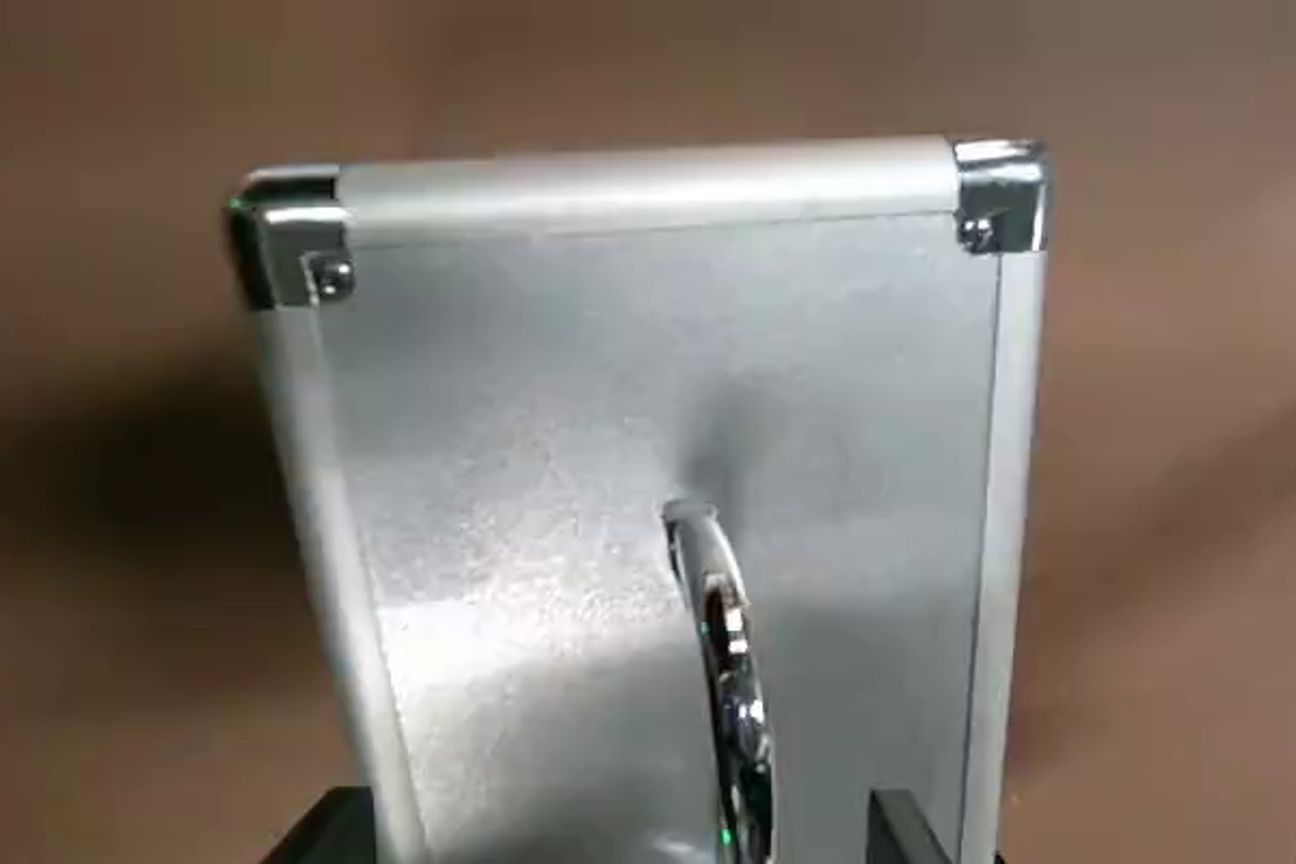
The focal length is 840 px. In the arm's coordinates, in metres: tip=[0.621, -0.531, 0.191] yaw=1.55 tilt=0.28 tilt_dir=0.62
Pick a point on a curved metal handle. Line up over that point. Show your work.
Curved metal handle: pixel (722, 713)
Going straight down, the gripper lands at: (613, 721)
Offset right in the image ~ 0.017 m
Offset up in the image ~ 0.023 m
Image right, in the arm's axes = (cos(yaw), sin(yaw)) = (cos(1.55), sin(1.55)) = (0.021, 1.000)
Image up, in the arm's axes = (-sin(yaw), cos(yaw)) = (-1.000, 0.021)
Move = offset right * image right + offset up * image up = 0.017 * (0.021, 1.000) + 0.023 * (-1.000, 0.021) = (-0.023, 0.017) m
New position = tip + move = (0.621, -0.531) + (-0.023, 0.017) = (0.598, -0.514) m
Length of the move = sqrt((-0.023)**2 + 0.017**2) = 0.029 m
Lined up to begin with (within 0.02 m)? 0.029 >= 0.02, so no
